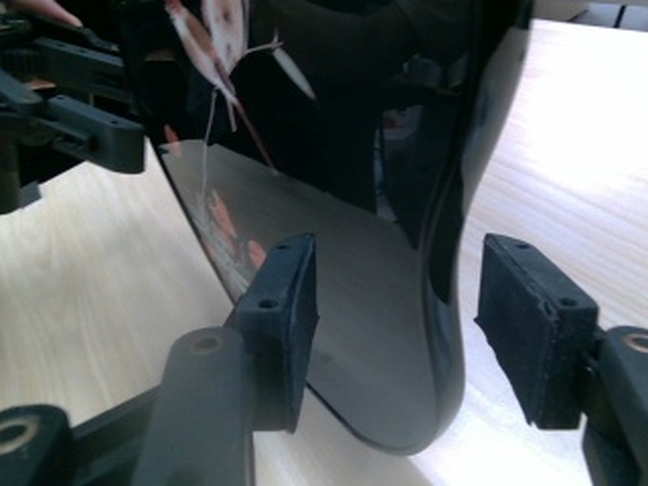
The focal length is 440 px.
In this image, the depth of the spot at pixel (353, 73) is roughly 8.3 centimeters.
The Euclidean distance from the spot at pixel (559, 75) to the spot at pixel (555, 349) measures 37.7 centimeters.
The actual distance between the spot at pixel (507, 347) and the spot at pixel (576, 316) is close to 2.1 centimeters.
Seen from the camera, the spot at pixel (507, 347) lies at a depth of 8.6 centimeters.
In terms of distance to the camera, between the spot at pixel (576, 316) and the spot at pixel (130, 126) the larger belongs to the spot at pixel (130, 126).
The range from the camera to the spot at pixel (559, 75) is 36.5 centimeters.
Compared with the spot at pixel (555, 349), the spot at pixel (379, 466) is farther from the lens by 11.7 centimeters.
